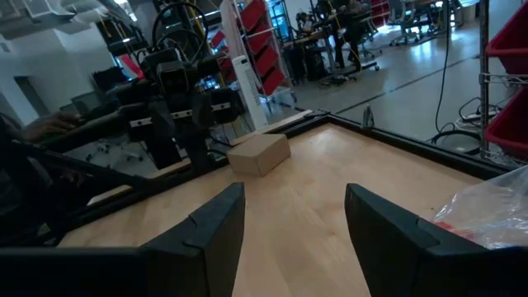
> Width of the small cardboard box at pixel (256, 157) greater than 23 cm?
no
